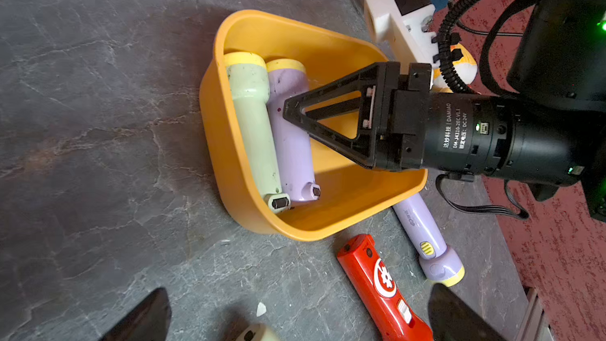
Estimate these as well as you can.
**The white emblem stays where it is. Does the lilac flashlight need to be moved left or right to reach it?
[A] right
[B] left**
A

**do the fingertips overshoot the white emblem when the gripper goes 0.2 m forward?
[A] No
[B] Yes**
B

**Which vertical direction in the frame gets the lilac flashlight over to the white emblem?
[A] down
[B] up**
A

